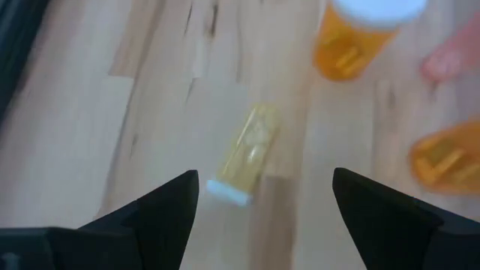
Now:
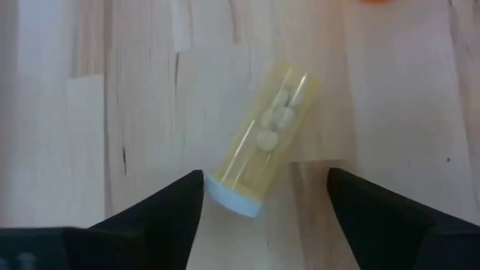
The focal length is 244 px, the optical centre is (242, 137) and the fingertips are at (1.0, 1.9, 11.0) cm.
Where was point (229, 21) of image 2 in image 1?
[235, 66]
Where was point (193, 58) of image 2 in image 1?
[204, 85]
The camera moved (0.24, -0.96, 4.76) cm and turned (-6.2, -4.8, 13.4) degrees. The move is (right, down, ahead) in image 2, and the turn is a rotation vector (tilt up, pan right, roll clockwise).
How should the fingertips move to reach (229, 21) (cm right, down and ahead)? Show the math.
Match in image 1: (235, 66)
Lens distortion: small, but the point shifts too little to triangulate reliably
Depth by eye ≈ 12.7 cm
Right of the camera = (x - centre x) × depth / focal length = (229 - 242) × 12.7 / 244 = -0.7 cm
Down from the camera = (y - centre y) × depth / focal length = (21 - 137) × 12.7 / 244 = -6.0 cm
From the fingertips = (right, down, depth) - fingertips = (-0.7, -6.0, 12.7) - (1.0, 1.9, 11.0) = (-1.7, -7.9, 1.7) cm
Between the fingers? no
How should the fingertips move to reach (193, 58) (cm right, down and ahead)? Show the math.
Match in image 1: (204, 85)
Lens distortion: small
Without the rotation = (204, 85) rotated by (6.2, 4.8, -13.4) degrees = (210, 66)
Parallax in x = 210 - 193 = 17 px
Pixels from centre = 210 - 242 = -32 px
Depth = (focal length × move right - pixels from centre × move ahead) / parallax = (244 × 0.24 - (-32) × 4.76) / 17 = (58.56 - (-152.32)) / 17 = 210.88 / 17 = 12.4 cm
Right of the camera = (x - centre x) × depth / focal length = (193 - 242) × 12.4 / 244 = -2.5 cm
Down from the camera = (y - centre y) × depth / focal length = (58 - 137) × 12.4 / 244 = -4.0 cm
From the fingertips = (right, down, depth) - fingertips = (-2.5, -4.0, 12.4) - (1.0, 1.9, 11.0) = (-3.5, -5.9, 1.4) cm
Between the fingers? no
